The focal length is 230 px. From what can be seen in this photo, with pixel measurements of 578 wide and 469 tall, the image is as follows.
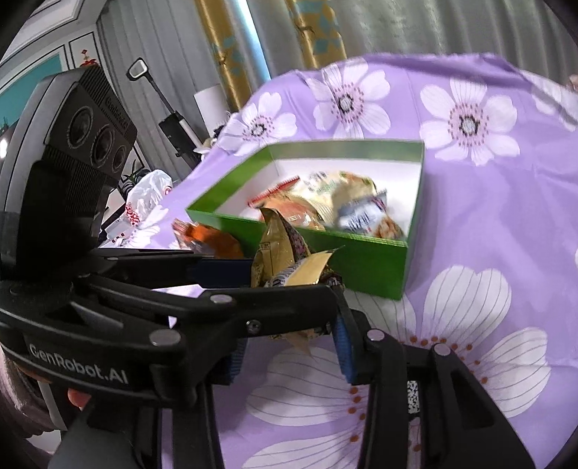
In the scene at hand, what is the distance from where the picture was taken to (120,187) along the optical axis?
1870mm

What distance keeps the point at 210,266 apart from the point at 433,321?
6.95 inches

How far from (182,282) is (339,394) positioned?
0.441 ft

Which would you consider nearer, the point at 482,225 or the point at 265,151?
the point at 482,225

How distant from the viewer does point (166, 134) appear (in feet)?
3.917

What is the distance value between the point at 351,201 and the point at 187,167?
194.2 cm

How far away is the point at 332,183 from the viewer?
0.216 meters

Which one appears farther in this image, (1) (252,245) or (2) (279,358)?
(1) (252,245)

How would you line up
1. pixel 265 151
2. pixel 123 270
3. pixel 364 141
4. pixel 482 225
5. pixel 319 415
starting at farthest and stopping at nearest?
pixel 265 151 → pixel 364 141 → pixel 482 225 → pixel 319 415 → pixel 123 270

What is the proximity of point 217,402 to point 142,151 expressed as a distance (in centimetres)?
265.7

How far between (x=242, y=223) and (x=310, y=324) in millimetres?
160

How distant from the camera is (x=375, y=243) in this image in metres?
0.149

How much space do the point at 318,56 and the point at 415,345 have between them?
3.476ft

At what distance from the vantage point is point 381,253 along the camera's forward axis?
0.153m

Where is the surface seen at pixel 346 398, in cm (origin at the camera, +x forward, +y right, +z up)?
(13.0, 4.1, -11.9)

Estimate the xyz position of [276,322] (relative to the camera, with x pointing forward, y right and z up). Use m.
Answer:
(0.072, -0.004, -0.029)

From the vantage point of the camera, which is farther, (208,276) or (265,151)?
(265,151)

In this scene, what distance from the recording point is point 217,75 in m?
1.101

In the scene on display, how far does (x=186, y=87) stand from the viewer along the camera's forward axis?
4.003 ft

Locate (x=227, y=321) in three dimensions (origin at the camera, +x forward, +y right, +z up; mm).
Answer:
(61, -18, -25)

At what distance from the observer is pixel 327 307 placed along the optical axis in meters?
0.087

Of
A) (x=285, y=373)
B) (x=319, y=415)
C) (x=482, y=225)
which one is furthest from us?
(x=482, y=225)

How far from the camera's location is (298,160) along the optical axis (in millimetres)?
386
